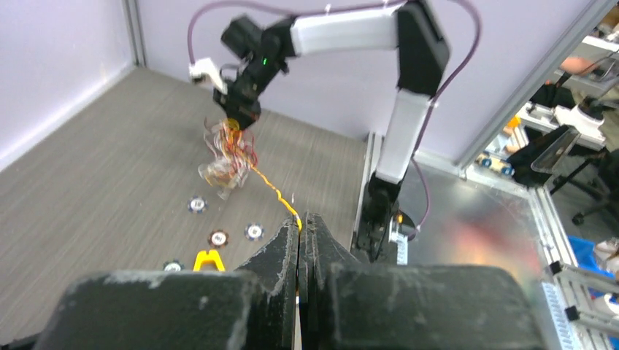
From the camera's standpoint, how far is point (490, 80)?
30.48 inches

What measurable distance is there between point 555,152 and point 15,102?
1.33 meters

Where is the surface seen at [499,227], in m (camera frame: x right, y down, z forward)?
(0.504, 0.136, 0.830)

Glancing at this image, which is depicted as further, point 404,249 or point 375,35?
point 404,249

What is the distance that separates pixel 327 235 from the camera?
4.17 inches

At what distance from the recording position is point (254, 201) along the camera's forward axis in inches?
27.60

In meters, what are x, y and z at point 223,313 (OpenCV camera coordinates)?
(-0.009, 0.014, 0.031)

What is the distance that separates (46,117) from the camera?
0.70 meters

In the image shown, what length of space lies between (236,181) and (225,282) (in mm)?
701

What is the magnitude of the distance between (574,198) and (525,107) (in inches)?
63.71

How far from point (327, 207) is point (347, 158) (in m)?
0.19

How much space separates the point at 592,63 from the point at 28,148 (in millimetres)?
1354

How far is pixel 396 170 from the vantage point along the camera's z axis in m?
0.61

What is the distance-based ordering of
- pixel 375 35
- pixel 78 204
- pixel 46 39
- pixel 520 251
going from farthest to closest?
1. pixel 520 251
2. pixel 46 39
3. pixel 78 204
4. pixel 375 35

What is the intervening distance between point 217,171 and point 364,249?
368mm

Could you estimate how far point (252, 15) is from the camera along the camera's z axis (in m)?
0.80

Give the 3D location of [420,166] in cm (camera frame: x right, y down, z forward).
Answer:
(32.5, -2.7, 92.0)

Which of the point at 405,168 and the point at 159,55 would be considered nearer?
the point at 405,168

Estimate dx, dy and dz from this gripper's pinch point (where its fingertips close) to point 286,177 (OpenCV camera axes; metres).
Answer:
(-0.053, -0.014, 0.622)

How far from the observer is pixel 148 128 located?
76.8 cm

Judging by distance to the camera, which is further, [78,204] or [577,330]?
[577,330]

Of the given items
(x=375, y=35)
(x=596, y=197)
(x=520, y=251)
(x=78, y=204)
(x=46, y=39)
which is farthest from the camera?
(x=596, y=197)

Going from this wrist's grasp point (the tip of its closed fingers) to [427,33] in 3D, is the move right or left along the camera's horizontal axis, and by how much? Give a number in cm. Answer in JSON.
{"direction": "right", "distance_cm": 16.6}

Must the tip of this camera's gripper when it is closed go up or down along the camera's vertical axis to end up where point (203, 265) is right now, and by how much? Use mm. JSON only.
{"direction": "down", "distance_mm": 145}

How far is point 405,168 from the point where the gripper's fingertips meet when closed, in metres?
0.49

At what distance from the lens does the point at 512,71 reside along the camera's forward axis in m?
0.75

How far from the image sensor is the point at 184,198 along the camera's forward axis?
2.179 ft
